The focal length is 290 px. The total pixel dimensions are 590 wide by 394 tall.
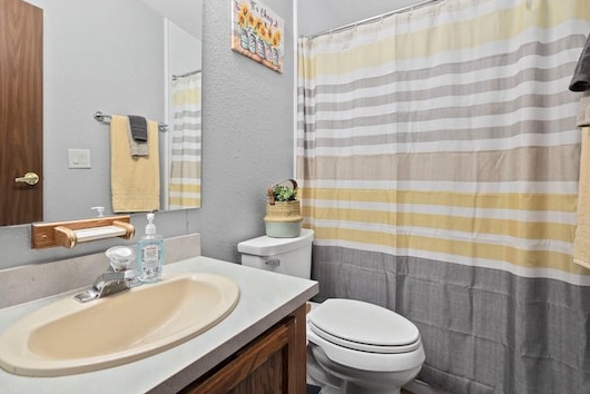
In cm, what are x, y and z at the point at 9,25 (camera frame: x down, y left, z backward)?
(-36, 60, -59)

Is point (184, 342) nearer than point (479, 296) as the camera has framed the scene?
Yes

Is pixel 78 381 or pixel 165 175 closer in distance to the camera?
pixel 78 381

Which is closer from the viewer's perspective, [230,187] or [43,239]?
[43,239]

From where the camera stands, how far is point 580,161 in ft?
3.46

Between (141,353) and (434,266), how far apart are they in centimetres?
128

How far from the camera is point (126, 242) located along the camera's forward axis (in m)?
0.83

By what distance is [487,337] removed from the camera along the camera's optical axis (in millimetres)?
1282

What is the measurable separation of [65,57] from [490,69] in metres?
1.49

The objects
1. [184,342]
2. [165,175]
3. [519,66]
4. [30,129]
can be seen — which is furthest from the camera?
[519,66]

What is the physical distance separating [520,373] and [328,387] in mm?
740

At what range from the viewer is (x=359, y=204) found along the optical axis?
60.9 inches

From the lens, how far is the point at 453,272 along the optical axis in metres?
1.34

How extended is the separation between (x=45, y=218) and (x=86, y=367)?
0.42 metres

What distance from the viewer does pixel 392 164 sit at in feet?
4.73

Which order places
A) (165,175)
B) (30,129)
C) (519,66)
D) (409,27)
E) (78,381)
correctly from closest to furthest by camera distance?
(78,381) → (30,129) → (165,175) → (519,66) → (409,27)

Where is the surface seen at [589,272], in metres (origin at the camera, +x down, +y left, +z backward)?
(0.26, -1.05, -1.09)

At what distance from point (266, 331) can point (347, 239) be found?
1.02 m

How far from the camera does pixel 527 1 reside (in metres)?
1.14

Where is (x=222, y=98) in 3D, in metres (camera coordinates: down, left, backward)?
(-0.40, 0.29, -1.16)

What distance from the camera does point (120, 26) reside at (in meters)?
0.79

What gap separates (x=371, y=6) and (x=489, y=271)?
5.90 ft

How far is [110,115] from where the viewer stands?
30.4 inches
